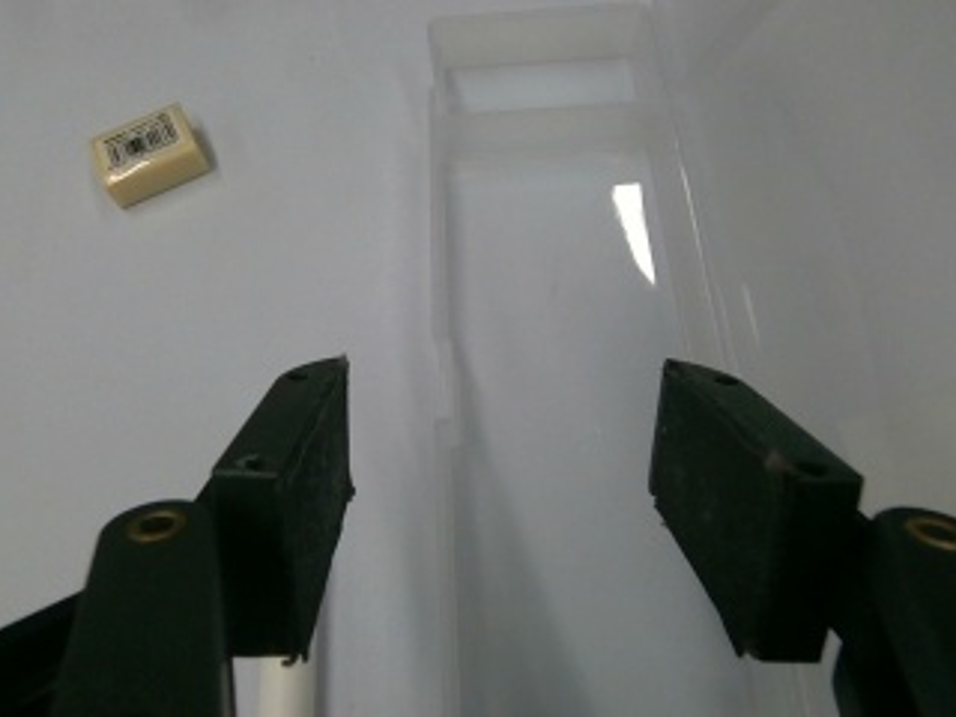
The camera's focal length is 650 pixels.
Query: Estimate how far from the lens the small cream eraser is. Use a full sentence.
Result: Measured from the camera, the small cream eraser is 208 mm away.
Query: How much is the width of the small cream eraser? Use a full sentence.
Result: The span of the small cream eraser from edge to edge is 34 mm.
